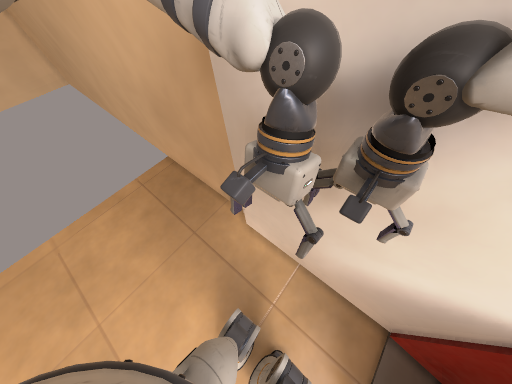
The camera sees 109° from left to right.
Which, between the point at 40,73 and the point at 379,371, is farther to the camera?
the point at 40,73

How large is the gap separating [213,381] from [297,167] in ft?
1.305

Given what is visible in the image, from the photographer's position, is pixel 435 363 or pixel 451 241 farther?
pixel 435 363

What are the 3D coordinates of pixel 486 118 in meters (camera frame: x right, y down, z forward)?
(0.254, -0.081, 0.203)

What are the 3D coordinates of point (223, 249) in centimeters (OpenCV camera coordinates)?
(-18.8, 33.3, 106.8)

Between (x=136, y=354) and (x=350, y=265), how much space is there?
99.9 cm

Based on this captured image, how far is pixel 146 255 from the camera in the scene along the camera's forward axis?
3.512 ft

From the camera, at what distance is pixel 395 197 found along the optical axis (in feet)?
0.690

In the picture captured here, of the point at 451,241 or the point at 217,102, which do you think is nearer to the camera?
the point at 451,241

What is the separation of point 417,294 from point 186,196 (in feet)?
4.071

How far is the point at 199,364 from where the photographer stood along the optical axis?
33.6 cm

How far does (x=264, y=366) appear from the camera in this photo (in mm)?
630

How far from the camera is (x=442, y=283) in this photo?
1.348 ft

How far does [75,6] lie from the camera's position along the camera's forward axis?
0.793 m

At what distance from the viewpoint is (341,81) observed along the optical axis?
271 mm

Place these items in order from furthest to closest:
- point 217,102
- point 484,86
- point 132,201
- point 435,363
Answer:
point 132,201
point 435,363
point 217,102
point 484,86

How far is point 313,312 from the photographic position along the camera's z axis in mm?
877

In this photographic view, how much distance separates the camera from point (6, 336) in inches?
34.81

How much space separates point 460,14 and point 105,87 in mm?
1856

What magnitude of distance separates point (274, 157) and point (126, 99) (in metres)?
1.468

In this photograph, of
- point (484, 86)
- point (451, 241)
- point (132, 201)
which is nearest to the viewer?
point (484, 86)

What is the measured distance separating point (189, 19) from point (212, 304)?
104.9cm

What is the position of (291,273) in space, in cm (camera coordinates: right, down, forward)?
(18.9, 43.3, 97.8)
